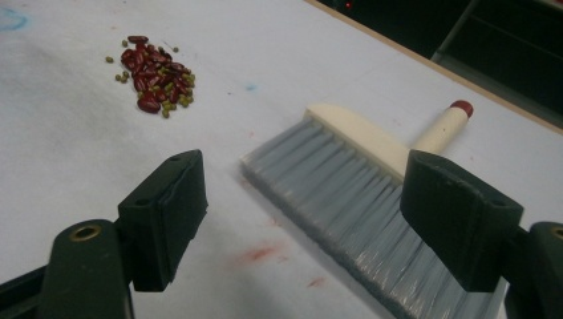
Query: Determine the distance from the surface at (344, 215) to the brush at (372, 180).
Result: That's roughly 3 centimeters.
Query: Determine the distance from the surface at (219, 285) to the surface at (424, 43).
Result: That's roughly 177 centimeters.
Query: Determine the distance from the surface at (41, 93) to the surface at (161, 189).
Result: That's roughly 17 centimeters.
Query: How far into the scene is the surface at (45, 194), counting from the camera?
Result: Maybe 14 centimeters.
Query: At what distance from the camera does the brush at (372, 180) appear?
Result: Somewhere near 19 centimeters.
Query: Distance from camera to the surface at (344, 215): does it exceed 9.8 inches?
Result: Nope
